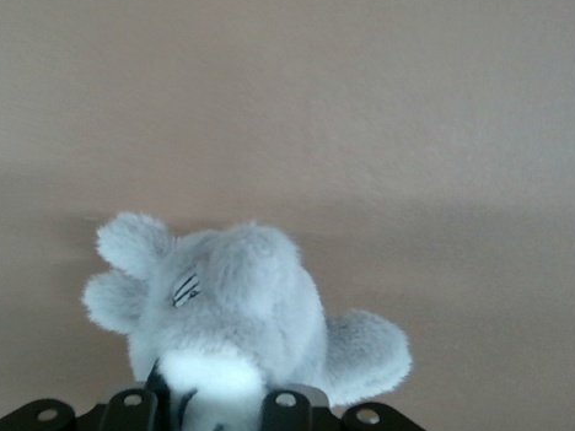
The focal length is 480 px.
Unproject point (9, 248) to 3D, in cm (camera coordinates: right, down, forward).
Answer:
(-12.5, 1.5, 20.5)

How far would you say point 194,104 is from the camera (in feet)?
0.710

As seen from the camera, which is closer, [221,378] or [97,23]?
[221,378]

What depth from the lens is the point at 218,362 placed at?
0.121 metres

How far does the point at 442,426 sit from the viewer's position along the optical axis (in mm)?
262

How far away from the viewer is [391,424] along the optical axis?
0.111 m

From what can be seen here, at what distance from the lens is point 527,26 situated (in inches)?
9.79

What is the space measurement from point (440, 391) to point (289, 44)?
0.636ft

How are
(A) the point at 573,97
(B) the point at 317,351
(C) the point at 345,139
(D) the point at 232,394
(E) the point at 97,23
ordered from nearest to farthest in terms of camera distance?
(D) the point at 232,394, (B) the point at 317,351, (E) the point at 97,23, (C) the point at 345,139, (A) the point at 573,97

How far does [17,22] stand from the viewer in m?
0.196

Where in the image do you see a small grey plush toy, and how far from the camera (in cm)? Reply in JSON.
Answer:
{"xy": [222, 314], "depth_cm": 12.9}

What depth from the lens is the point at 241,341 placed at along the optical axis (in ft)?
0.408

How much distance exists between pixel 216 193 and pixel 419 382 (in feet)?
0.476

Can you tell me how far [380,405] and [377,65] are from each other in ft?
0.546

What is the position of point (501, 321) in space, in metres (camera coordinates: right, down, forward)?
(0.114, 0.056, 0.263)

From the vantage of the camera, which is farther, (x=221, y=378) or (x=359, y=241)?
(x=359, y=241)

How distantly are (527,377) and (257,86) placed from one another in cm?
21.3

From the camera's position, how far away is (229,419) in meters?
0.120
